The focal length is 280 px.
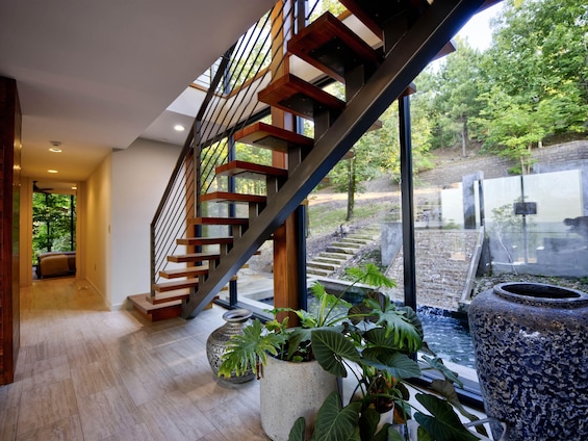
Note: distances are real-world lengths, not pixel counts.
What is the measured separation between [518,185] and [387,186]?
0.79 m

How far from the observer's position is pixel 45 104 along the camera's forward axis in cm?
267

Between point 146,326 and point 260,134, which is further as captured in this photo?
point 146,326

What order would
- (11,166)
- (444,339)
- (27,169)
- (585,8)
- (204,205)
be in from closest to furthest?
(585,8)
(444,339)
(11,166)
(204,205)
(27,169)

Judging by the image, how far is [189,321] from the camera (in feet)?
11.1

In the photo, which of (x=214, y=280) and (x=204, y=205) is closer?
(x=214, y=280)

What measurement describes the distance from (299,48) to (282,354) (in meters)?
1.56

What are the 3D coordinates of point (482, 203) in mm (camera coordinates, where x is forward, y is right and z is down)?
(1694, 1152, -105)

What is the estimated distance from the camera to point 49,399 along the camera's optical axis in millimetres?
1936

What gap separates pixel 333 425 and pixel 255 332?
21.7 inches

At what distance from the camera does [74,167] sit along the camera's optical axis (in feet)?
17.2

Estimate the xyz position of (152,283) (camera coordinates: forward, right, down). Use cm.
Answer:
(341, -167, 74)

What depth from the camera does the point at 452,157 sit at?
183cm

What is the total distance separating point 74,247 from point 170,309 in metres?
8.01

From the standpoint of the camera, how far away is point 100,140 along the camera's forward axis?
3686mm

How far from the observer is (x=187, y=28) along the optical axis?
175cm

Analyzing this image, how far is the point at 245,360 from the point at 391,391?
0.73 metres

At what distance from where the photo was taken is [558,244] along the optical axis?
1427 mm

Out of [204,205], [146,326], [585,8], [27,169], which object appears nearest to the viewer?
[585,8]

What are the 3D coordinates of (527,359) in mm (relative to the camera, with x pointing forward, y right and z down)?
(938, 794, 472)

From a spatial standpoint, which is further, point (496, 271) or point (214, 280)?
point (214, 280)

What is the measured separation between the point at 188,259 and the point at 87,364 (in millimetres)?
1146

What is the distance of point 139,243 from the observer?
4204 mm
